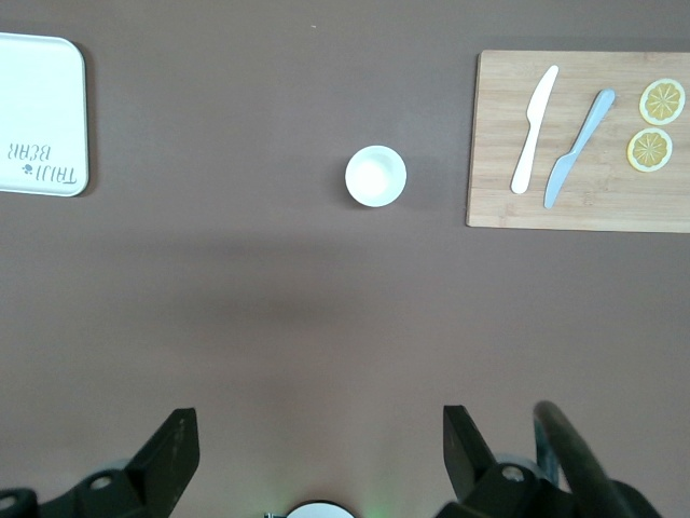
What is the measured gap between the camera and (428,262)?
2.053 ft

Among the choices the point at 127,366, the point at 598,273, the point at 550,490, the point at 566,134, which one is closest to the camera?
the point at 550,490

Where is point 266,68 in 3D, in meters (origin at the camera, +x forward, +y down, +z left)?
(0.585, -0.271, 0.114)

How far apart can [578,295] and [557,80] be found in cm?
30.9

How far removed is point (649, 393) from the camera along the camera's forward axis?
0.649 meters

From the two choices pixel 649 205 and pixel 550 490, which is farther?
pixel 649 205

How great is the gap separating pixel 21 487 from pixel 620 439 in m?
1.019

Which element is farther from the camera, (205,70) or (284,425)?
(284,425)

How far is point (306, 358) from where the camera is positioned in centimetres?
66.1

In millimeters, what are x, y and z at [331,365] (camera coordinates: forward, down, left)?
(661, 165, 25)

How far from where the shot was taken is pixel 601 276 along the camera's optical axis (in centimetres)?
61.8

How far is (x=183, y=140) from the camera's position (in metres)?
0.608

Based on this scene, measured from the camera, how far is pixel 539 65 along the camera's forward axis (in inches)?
21.90

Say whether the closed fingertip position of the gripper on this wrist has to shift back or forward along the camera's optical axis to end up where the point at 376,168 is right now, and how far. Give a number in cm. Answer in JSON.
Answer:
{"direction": "forward", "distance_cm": 38.2}

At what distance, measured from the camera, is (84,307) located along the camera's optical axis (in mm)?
661

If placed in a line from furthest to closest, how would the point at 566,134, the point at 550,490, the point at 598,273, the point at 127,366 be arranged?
the point at 127,366 > the point at 598,273 > the point at 566,134 > the point at 550,490

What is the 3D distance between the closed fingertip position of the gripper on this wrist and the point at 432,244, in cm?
48.4

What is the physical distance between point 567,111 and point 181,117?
54.3cm

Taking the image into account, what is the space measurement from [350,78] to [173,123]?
0.266m

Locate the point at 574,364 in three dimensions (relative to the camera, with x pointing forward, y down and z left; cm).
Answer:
(64.5, 16.1, -35.3)

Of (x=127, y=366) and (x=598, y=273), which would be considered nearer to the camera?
(x=598, y=273)

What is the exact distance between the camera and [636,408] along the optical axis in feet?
2.147

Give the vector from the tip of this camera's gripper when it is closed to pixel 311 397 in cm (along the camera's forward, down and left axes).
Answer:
(50.9, 16.1, 4.8)

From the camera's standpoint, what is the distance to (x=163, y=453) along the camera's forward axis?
12.1cm

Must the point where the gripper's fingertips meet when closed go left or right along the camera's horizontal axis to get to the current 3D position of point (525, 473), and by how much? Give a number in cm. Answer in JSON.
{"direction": "right", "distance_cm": 5.5}

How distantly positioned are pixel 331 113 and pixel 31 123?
44.2 centimetres

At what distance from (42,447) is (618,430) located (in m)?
0.961
